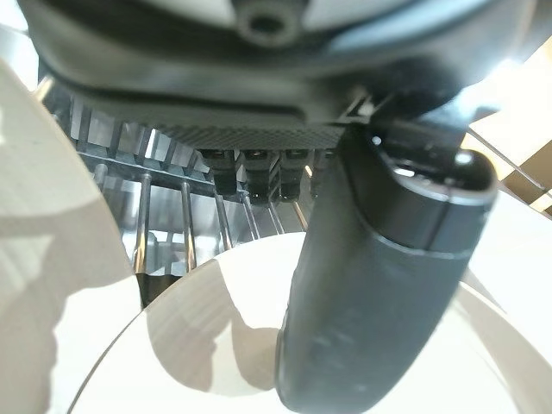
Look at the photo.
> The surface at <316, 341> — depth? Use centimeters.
About 6.8 centimeters.
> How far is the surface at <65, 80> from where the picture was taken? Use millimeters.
About 50 millimeters.
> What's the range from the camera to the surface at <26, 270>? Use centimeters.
About 9.4 centimeters.
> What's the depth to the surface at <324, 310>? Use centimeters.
About 6.2 centimeters.
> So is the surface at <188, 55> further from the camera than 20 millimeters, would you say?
Yes.
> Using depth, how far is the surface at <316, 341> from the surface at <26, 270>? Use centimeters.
About 10.7 centimeters.
